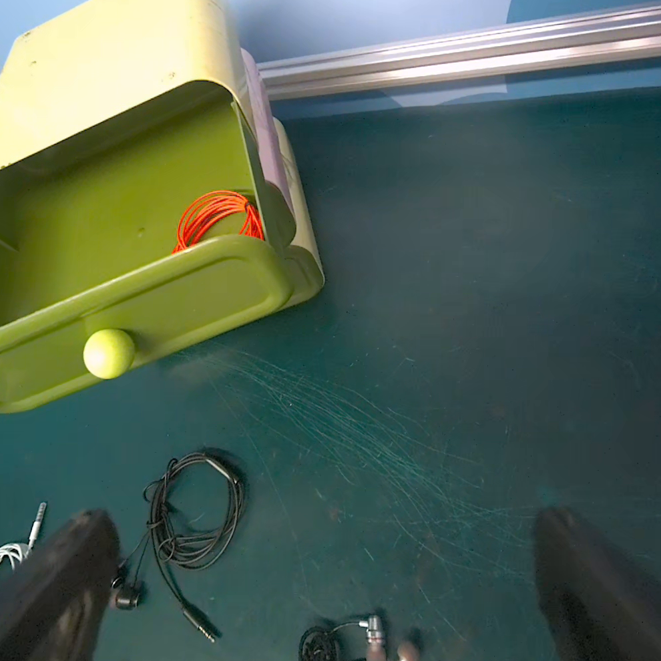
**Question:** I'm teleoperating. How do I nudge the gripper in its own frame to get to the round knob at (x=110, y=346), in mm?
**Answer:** left: 103 mm, down: 37 mm, forward: 127 mm

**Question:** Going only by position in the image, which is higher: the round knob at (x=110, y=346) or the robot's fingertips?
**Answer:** the round knob at (x=110, y=346)

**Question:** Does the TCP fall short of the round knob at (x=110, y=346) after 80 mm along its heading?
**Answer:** yes

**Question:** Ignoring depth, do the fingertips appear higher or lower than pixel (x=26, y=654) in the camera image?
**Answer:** higher

